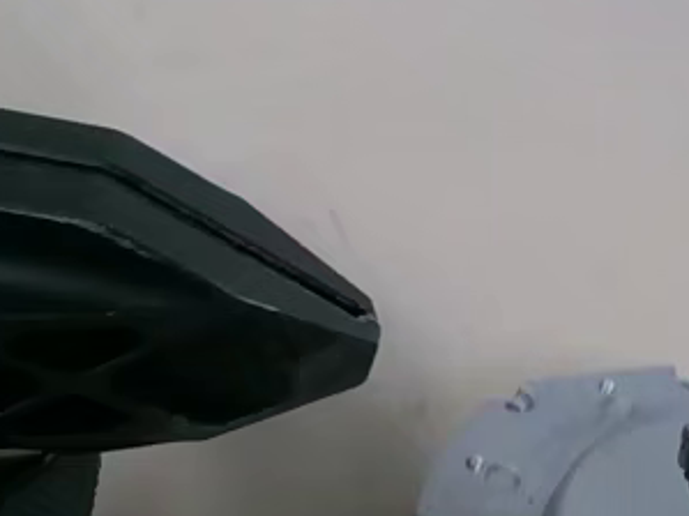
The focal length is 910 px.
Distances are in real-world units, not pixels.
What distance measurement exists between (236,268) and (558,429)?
3.35 inches

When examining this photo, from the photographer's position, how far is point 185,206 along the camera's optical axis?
8.5 centimetres

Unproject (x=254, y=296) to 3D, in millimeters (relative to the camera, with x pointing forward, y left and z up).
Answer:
(79, 8, -3)

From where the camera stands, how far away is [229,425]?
0.282 ft

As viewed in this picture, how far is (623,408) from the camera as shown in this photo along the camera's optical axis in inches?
6.01

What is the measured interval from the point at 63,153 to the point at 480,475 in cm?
8.8

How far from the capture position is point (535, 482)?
0.463 feet

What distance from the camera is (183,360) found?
0.079 metres

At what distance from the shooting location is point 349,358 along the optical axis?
0.089 meters

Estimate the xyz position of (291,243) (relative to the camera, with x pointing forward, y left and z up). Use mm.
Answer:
(95, 6, 1)

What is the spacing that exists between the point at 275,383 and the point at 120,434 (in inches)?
0.60

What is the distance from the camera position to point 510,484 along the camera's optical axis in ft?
0.462

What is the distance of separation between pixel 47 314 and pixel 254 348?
0.061ft

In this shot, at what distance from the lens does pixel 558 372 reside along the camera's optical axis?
0.194 m

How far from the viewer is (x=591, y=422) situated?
0.491 ft

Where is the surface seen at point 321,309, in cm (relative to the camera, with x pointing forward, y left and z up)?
(8.7, 0.2, -0.5)
